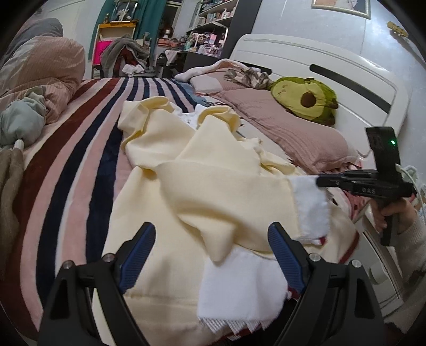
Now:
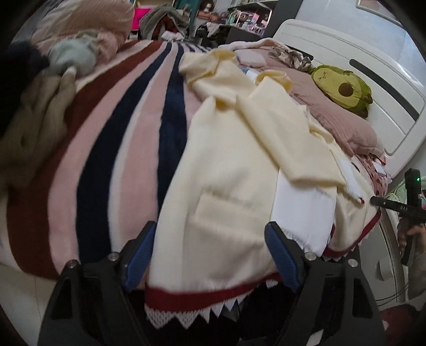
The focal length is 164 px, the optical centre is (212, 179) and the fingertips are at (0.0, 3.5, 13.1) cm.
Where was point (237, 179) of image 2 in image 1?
[159, 271]
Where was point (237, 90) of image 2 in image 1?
[171, 145]
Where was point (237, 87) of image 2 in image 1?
[171, 141]
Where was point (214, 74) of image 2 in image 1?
[144, 131]
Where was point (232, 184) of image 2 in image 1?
[153, 278]
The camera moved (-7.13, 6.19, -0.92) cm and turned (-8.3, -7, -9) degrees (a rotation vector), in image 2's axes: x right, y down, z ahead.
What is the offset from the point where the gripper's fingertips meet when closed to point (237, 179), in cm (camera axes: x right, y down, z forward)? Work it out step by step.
Match in image 1: (159, 271)
Lens distortion: too large to triangulate
Depth by eye ~ 15.3 cm
Right of the camera = (x - centre x) * depth / focal length = (237 - 212) * 15.3 / 164 = 2.3 cm
Down from the camera = (y - centre y) * depth / focal length = (179 - 179) * 15.3 / 164 = 0.0 cm
From the fingertips = (right, down, depth) - fingertips = (2.3, 0.0, 15.3) - (0.0, 3.5, 13.1) = (2.3, -3.5, 2.2) cm
If I closed now, would that point be between the fingertips? no
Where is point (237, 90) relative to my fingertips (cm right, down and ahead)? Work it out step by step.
Match in image 1: (171, 145)
Lens distortion: too large to triangulate
Depth by eye ~ 27.1 cm
Right of the camera ~ 4.7 cm
Down from the camera ~ -16.6 cm
From the fingertips = (right, down, depth) - fingertips = (4.7, -16.6, 27.1) - (0.0, 3.5, 13.1) = (4.7, -20.1, 14.0) cm
If I closed now, would that point be between the fingertips? no
